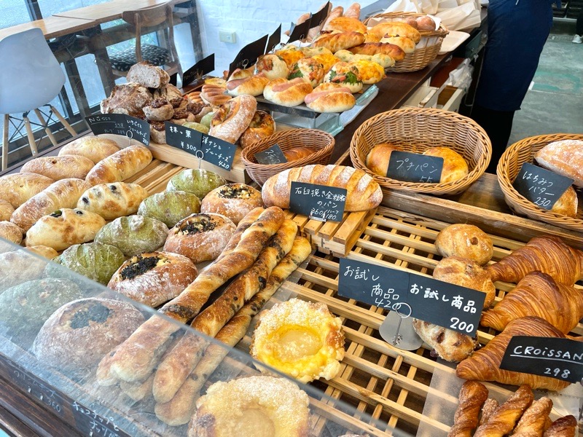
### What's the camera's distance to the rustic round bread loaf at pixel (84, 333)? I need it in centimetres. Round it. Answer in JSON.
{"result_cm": 63}

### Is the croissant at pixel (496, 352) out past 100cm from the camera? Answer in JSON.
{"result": false}

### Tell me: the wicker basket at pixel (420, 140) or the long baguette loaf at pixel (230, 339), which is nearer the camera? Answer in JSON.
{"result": "long baguette loaf"}

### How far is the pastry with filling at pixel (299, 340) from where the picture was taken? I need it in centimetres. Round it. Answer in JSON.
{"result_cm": 71}

